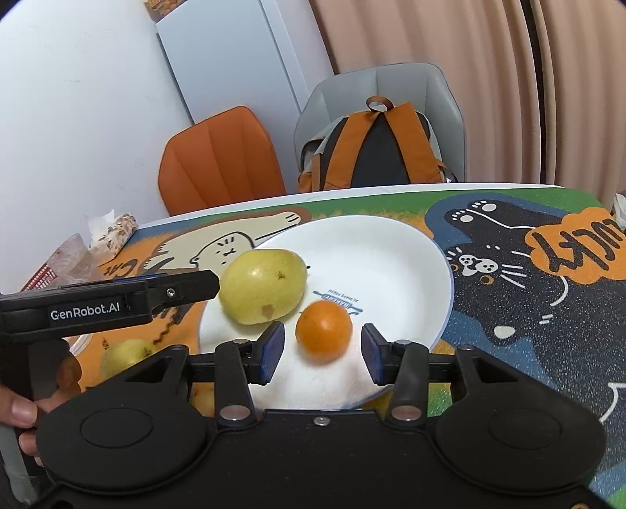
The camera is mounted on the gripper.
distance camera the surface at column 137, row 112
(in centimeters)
approximately 84.6 centimeters

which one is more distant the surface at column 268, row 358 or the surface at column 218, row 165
the surface at column 218, row 165

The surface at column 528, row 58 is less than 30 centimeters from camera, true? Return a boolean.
false

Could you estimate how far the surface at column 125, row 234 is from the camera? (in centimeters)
approximately 58.8 centimeters

